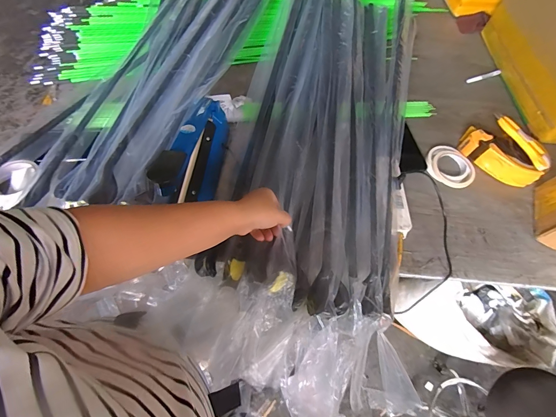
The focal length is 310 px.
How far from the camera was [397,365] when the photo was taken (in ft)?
1.678

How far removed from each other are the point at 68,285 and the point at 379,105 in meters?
0.682

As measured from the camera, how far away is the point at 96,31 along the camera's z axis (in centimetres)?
77.0

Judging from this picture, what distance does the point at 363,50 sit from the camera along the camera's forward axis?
79.8 cm

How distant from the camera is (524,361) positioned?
0.886 m

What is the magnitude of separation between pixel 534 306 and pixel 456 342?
291 mm

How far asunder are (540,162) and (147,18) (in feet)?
3.213

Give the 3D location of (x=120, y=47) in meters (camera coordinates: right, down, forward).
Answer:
(-0.384, -0.393, 0.741)

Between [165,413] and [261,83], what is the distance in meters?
0.664

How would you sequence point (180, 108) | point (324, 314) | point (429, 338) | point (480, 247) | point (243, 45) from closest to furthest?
1. point (324, 314)
2. point (180, 108)
3. point (480, 247)
4. point (243, 45)
5. point (429, 338)

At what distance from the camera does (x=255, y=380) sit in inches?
16.11

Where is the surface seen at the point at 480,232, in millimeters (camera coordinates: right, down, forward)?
(412, 48, 630)

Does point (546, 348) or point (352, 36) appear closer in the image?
point (352, 36)

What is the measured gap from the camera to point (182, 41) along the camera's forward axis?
0.665 metres

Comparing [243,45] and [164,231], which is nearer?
[164,231]

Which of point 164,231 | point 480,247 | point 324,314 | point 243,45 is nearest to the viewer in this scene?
point 164,231

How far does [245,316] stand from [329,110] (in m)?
0.454

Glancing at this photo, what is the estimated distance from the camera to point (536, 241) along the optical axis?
2.054 feet

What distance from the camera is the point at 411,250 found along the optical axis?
1.952 feet

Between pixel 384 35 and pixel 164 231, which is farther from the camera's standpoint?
pixel 384 35

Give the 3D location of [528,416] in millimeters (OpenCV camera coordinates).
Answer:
(562, 465, 705)

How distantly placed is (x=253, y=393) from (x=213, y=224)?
3.214ft

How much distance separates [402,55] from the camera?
2.572 ft
